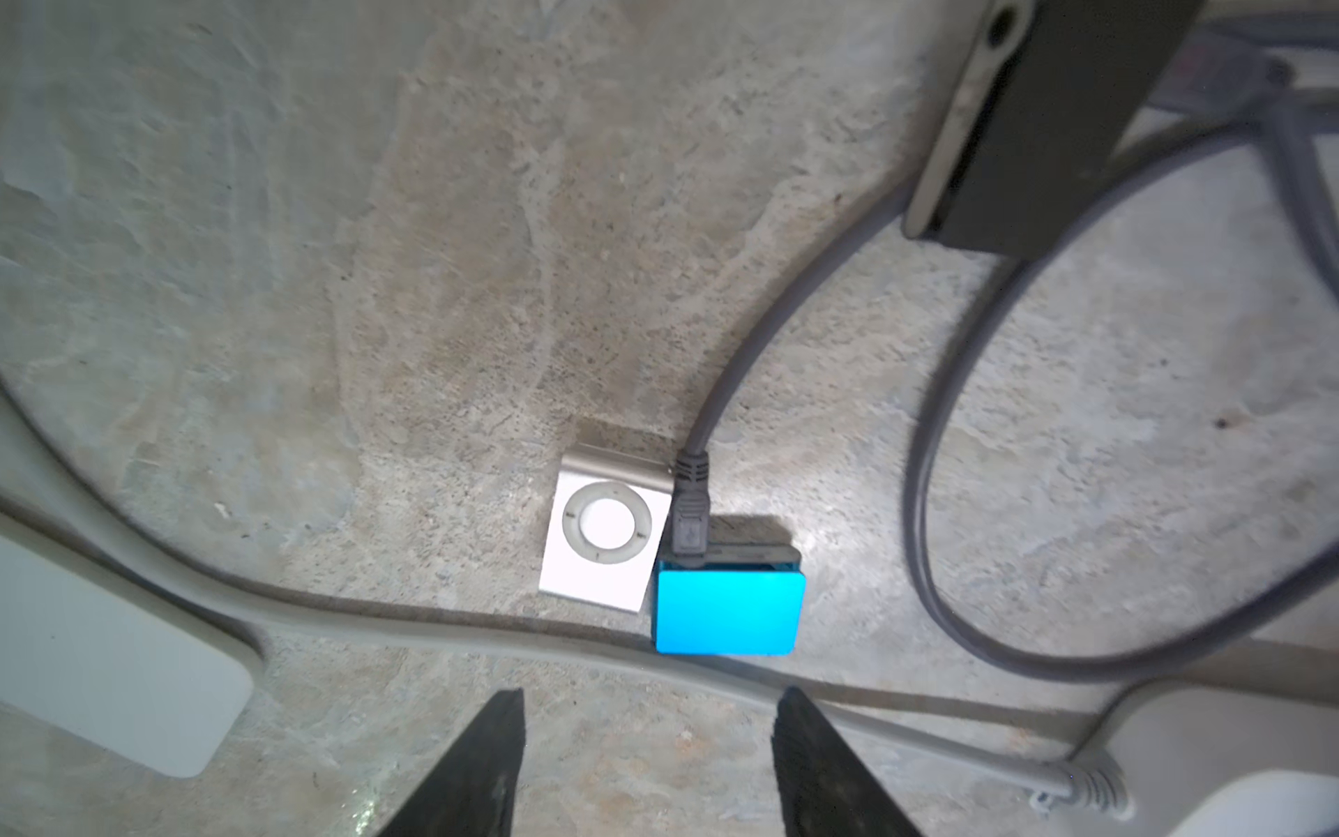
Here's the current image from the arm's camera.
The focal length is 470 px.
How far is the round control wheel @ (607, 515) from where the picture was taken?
11.6 centimetres.

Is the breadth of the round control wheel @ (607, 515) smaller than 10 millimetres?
Nope.

